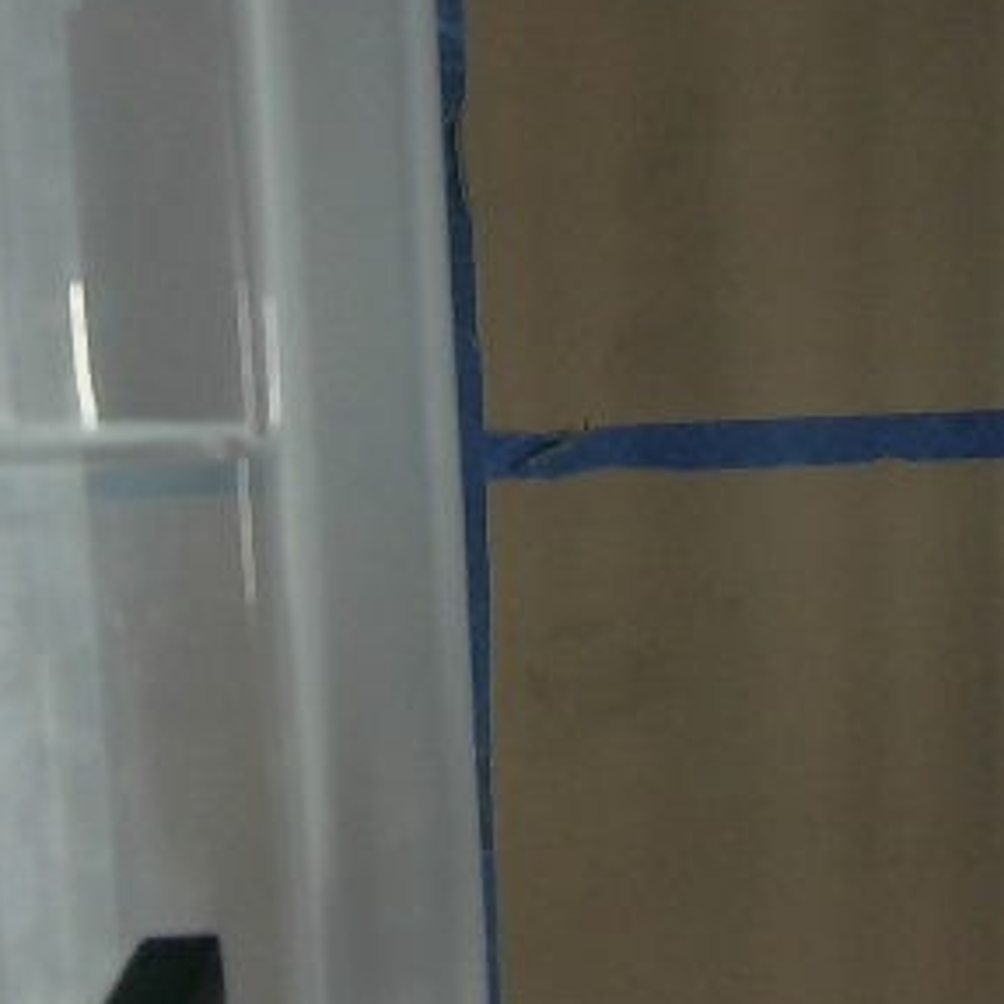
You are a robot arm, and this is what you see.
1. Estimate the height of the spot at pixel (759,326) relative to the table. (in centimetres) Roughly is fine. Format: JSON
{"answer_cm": 0}
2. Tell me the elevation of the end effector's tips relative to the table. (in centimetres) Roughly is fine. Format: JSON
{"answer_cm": 17}
